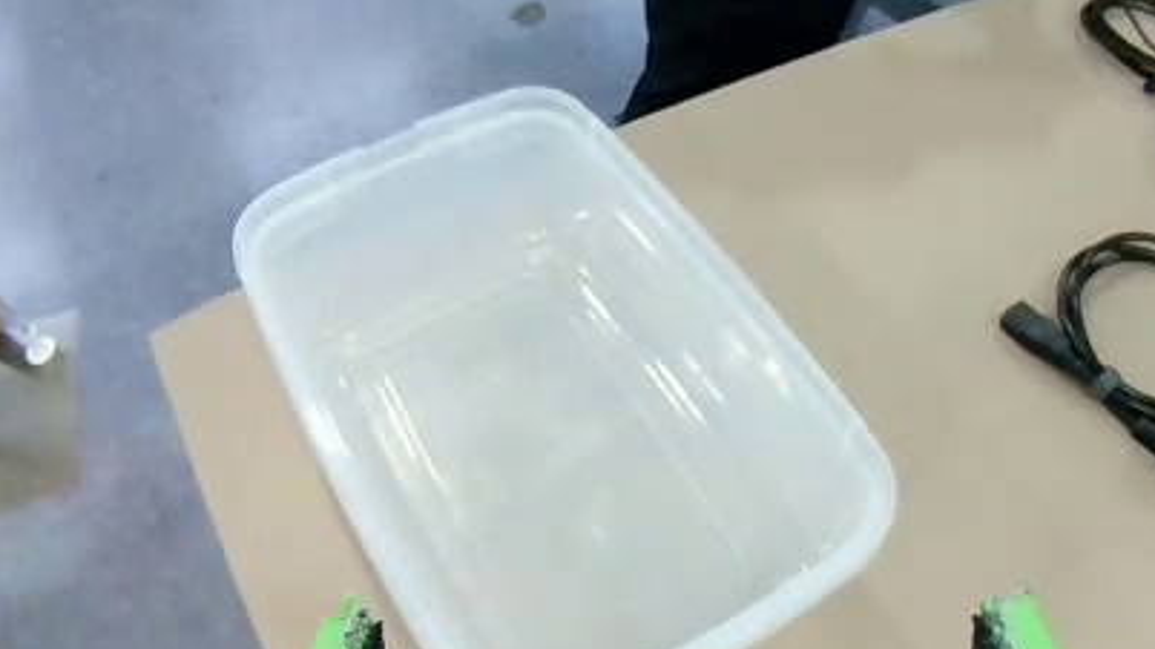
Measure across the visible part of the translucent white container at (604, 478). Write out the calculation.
Physical size: about 21.4 cm
Opposite edges: (349, 517), (746, 279)
Apparent size = sqrt((746 - 349)^2 + (517 - 279)^2) = 463 px
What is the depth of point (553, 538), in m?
0.541
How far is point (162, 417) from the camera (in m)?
1.602
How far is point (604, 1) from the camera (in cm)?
220.5
